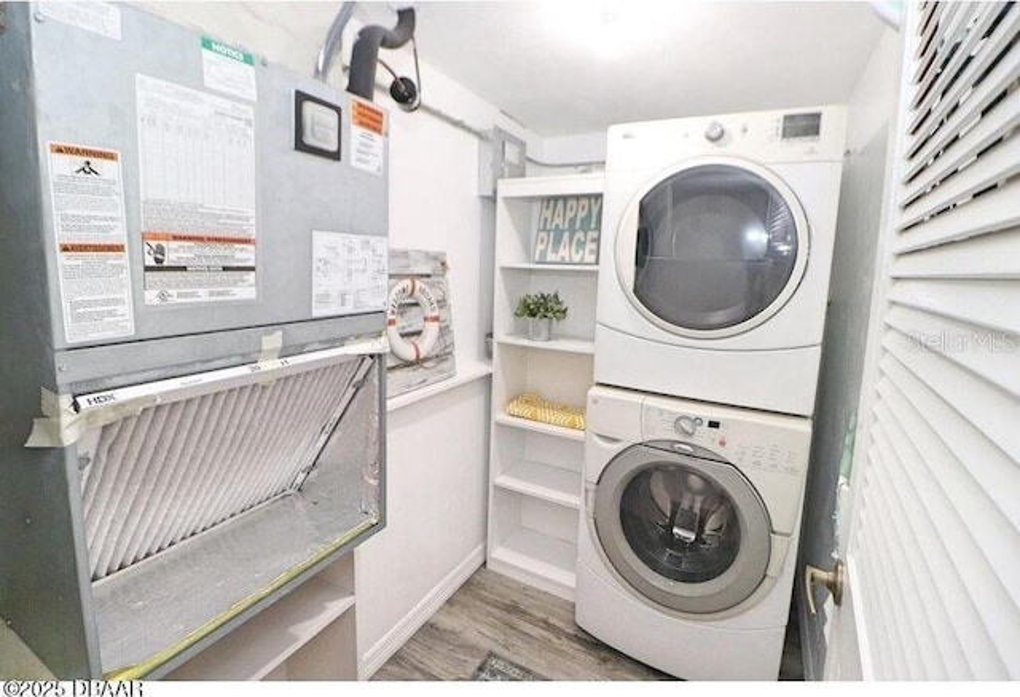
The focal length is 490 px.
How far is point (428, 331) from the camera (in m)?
1.889
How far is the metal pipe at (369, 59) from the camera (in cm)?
120.7
